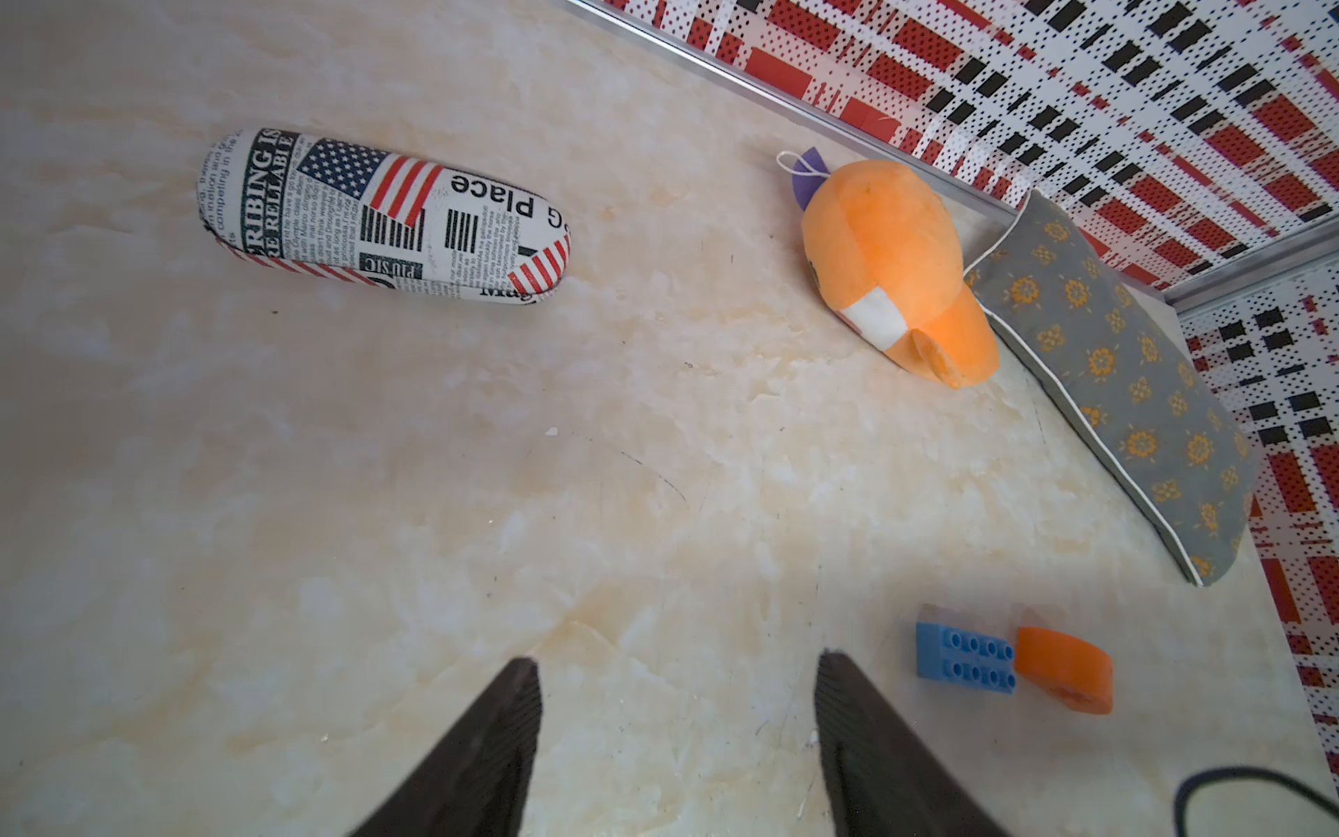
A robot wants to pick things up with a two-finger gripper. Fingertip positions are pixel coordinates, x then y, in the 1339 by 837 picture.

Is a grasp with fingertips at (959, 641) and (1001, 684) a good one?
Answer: No

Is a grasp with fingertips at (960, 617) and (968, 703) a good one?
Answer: Yes

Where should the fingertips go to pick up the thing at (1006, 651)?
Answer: [[956, 614], [962, 704]]

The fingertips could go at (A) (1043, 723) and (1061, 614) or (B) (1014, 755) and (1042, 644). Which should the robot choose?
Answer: A

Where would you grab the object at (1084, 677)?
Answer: [[1045, 608], [1067, 732]]

